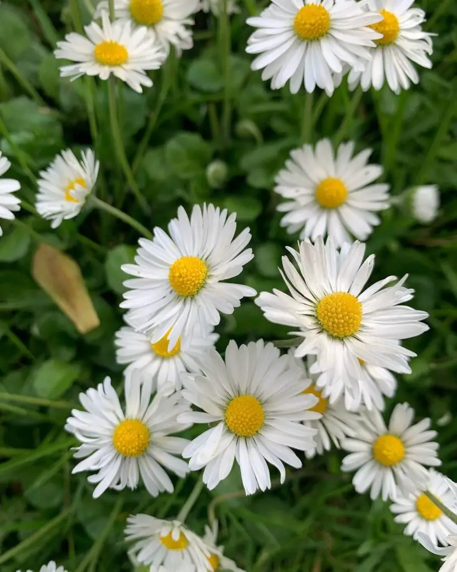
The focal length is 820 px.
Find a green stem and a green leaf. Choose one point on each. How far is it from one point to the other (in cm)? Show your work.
Green stem: at (121, 216), depth ≈ 14.3 cm
Green leaf: at (116, 265), depth ≈ 15.3 cm
Difference across the image ≈ 0.9 cm
Depth difference = 15.3 - 14.3 = 1.0 cm
Total distance = √(difference across the image² + depth difference²) = √(0.9² + 1.0²) = 1.3 cm
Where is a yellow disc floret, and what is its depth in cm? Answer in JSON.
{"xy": [339, 314], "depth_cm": 11.7}
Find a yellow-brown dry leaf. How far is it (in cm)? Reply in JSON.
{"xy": [65, 286], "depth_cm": 15.8}
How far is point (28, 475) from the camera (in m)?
0.157
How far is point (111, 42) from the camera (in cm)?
14.3
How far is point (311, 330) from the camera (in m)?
0.117
